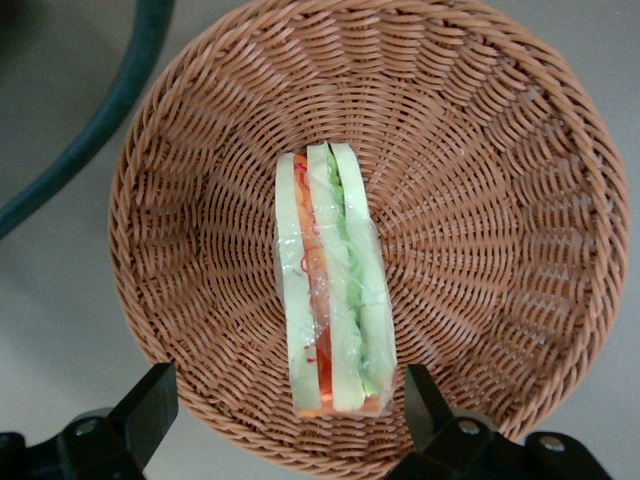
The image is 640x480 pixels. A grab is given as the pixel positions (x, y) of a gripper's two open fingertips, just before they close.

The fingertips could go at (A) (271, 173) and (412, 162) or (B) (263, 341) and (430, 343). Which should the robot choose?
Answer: B

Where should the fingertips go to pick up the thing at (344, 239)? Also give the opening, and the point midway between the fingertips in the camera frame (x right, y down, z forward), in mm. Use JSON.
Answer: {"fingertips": [[256, 332], [434, 306]], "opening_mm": 87, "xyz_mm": [9, 36, 184]}

